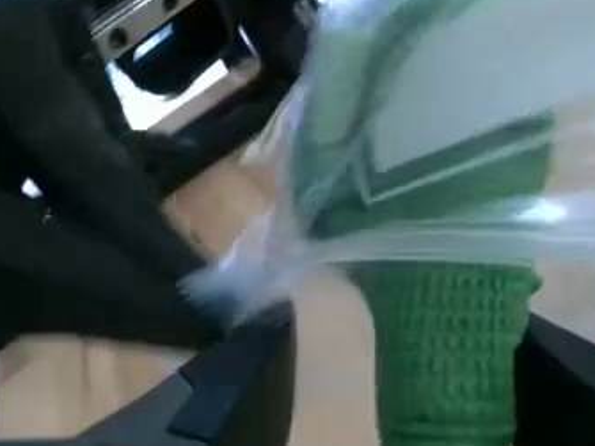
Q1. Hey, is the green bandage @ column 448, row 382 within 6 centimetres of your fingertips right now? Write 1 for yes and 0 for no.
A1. 1

